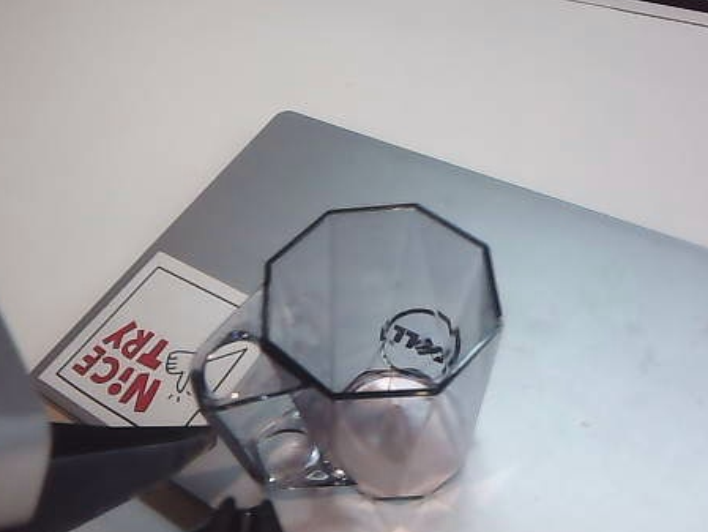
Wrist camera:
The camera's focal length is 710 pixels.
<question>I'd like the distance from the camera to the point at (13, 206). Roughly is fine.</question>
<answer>46 cm.</answer>
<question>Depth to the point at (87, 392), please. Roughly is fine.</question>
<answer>That's 34 cm.</answer>
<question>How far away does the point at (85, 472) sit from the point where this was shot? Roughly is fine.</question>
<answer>Maybe 23 cm.</answer>
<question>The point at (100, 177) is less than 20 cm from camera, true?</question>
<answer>No.</answer>
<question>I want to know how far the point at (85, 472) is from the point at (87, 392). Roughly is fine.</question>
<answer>approx 13 cm</answer>
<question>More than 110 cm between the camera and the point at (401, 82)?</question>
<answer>No.</answer>
